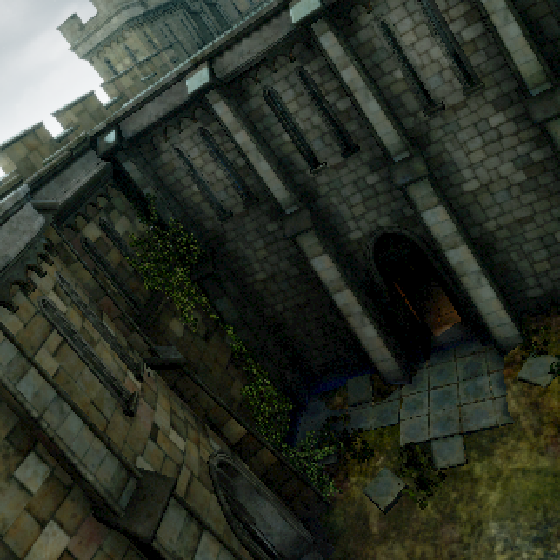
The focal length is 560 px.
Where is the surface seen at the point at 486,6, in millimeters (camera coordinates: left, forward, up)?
(-4247, 11005, 5660)

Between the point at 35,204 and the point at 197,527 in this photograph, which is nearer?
the point at 197,527

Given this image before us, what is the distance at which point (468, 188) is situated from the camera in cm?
1386

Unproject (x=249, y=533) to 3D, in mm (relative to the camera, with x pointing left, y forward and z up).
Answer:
(806, 14433, -5708)

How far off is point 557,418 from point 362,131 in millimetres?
7424

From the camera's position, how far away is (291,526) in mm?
13620

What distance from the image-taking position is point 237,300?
16.9 m

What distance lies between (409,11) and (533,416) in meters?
9.20

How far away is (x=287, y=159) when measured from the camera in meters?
14.5

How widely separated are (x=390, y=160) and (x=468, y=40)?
3.20 metres

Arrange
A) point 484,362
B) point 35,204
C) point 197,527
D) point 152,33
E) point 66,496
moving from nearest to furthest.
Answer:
point 66,496, point 197,527, point 35,204, point 484,362, point 152,33

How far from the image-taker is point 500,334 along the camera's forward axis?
586 inches

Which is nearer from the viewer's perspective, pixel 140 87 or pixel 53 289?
pixel 53 289

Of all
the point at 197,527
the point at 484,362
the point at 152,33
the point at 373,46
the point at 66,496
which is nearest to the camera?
the point at 66,496

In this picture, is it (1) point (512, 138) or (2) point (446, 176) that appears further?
(2) point (446, 176)

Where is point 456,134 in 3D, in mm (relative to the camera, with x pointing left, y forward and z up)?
(-4156, 13198, 3511)

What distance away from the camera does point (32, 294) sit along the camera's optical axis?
30.3 feet

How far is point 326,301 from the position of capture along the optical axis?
16.7 m

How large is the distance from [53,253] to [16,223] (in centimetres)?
142

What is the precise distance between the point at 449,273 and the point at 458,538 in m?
5.89

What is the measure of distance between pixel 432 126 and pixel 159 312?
8537 mm

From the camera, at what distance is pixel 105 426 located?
9.63m

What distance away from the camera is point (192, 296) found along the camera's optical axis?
16440mm
